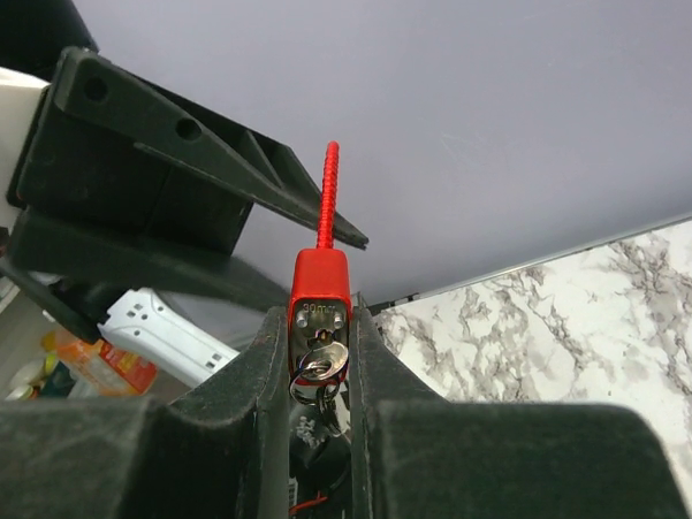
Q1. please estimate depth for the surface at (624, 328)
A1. From the viewpoint of this photo, the surface at (624, 328) is 51.4 cm away.

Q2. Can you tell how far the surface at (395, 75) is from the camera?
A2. The camera depth at the surface at (395, 75) is 54.0 cm.

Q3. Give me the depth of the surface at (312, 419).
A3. The depth of the surface at (312, 419) is 43.4 cm.

